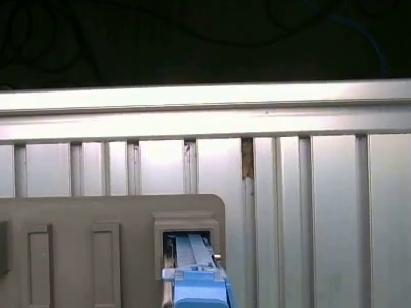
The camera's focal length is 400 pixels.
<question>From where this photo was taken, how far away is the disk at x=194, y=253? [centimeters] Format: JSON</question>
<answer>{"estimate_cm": 18.7}</answer>
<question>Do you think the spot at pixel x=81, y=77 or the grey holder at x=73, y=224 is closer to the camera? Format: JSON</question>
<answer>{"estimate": "grey holder at x=73, y=224"}</answer>
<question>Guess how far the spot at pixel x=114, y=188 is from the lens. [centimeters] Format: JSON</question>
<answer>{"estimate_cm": 27.5}</answer>
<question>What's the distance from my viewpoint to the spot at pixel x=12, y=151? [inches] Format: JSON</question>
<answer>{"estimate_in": 10.6}</answer>
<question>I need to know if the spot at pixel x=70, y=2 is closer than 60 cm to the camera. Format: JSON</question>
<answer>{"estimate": false}</answer>
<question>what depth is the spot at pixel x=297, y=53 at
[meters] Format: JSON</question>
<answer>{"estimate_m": 1.142}</answer>
